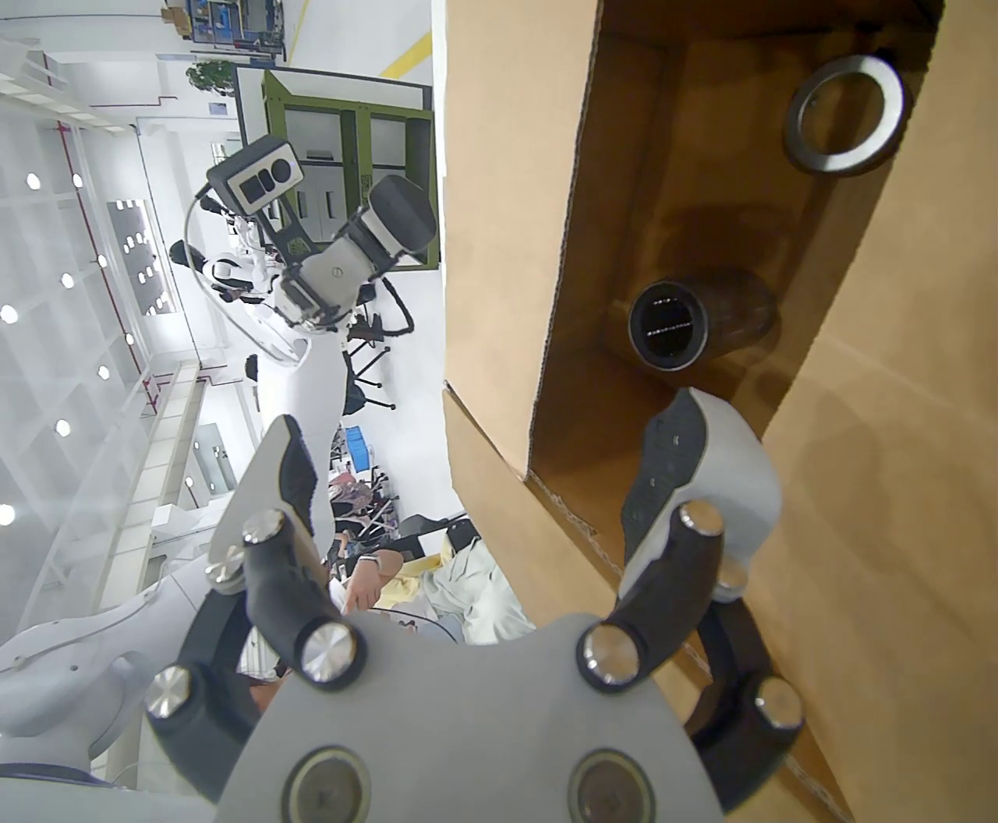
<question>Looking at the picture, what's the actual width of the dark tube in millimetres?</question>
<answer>48 mm</answer>
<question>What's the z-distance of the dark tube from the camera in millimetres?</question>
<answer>186 mm</answer>
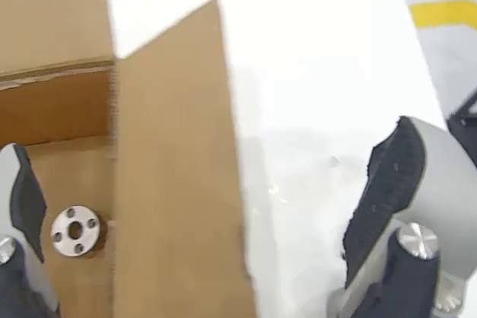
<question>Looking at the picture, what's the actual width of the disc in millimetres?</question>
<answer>58 mm</answer>
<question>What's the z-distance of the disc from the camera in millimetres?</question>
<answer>416 mm</answer>
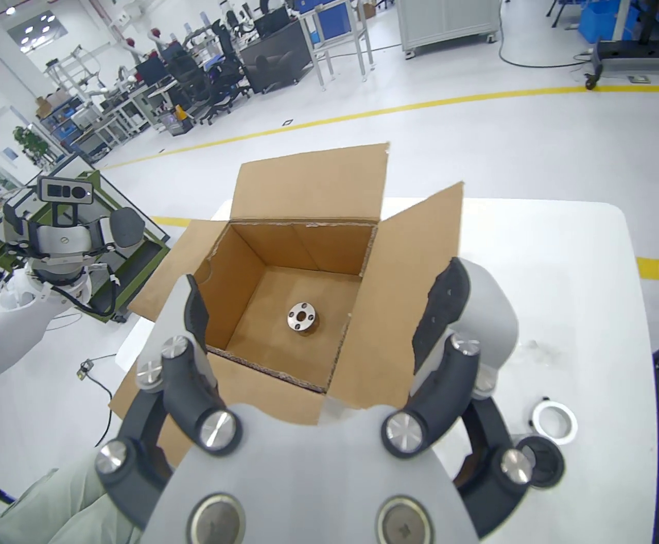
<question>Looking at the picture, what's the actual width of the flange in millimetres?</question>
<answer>56 mm</answer>
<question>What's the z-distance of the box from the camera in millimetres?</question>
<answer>502 mm</answer>
